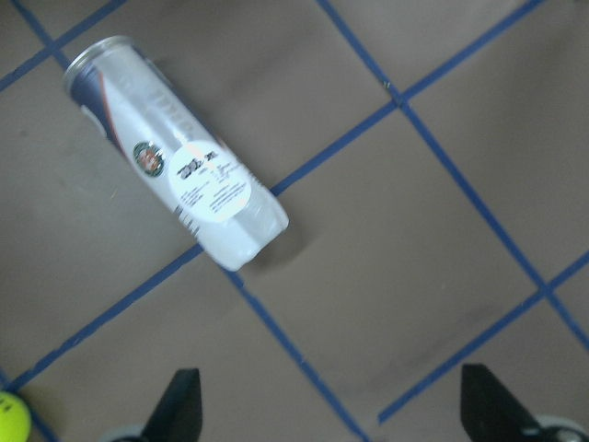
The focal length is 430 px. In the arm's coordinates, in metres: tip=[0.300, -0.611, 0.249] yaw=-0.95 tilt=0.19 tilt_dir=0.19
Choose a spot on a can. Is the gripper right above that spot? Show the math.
Can: pixel (176, 157)
Spot straight below the gripper: (290, 300)
Gap right in the picture ~ -0.093 m
Gap up in the picture ~ 0.124 m
Picture right, in the arm's axes = (cos(yaw), sin(yaw)) = (cos(-0.95), sin(-0.95)) = (0.582, -0.813)
Picture up, in the arm's axes = (-sin(yaw), cos(yaw)) = (0.813, 0.582)
Move = gap right * picture right + gap up * picture up = -0.093 * (0.582, -0.813) + 0.124 * (0.813, 0.582) = (0.047, 0.148) m
New position = tip + move = (0.300, -0.611) + (0.047, 0.148) = (0.347, -0.463) m
Length of the move = sqrt(0.047**2 + 0.148**2) = 0.155 m
Lined up (within 0.02 m)? 0.155 >= 0.02, so no
